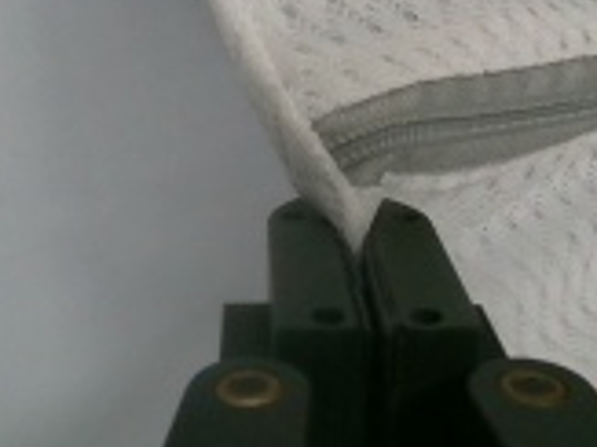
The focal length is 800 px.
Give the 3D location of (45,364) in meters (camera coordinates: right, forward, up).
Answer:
(-0.045, 0.140, -0.025)

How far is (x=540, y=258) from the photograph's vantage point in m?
0.184

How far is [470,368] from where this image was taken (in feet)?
0.265

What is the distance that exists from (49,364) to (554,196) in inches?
4.56

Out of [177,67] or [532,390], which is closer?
[532,390]

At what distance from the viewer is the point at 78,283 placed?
146 mm

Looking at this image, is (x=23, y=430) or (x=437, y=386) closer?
(x=437, y=386)

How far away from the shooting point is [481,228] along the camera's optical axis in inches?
6.86

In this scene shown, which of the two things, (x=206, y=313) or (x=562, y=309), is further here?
(x=562, y=309)

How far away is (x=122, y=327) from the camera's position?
0.490 feet

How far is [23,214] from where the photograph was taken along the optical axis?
0.142 metres

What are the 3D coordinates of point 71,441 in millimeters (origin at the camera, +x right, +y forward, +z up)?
(-41, 141, -39)

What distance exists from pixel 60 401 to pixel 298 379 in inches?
3.20

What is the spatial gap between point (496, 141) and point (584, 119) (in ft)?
0.098

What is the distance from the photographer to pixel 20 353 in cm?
13.8

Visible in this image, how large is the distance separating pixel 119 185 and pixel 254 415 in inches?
3.67

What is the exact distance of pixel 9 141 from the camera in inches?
5.62

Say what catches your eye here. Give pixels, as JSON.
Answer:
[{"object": "grey tape starts", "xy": [349, 148]}]
